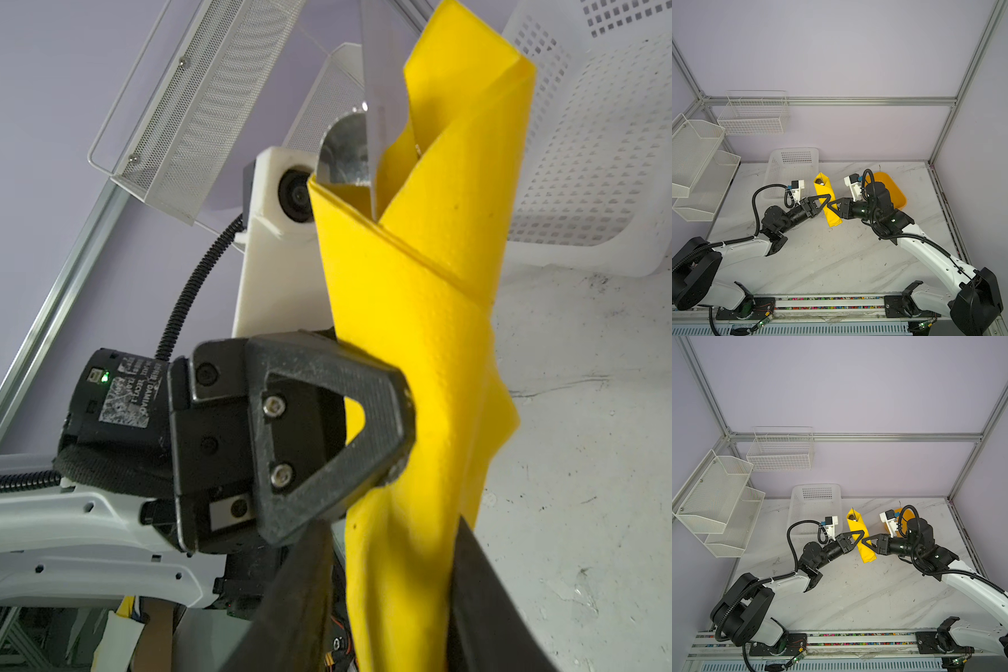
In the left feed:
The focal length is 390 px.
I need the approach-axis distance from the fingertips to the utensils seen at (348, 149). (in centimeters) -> Roughly 5.0 centimeters ahead of the tips.
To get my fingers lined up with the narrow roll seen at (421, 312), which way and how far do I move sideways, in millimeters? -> Roughly 10 millimeters to the right.
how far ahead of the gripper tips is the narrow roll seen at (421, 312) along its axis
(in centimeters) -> 1.3 centimeters.
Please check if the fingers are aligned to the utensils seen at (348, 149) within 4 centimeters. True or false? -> False.
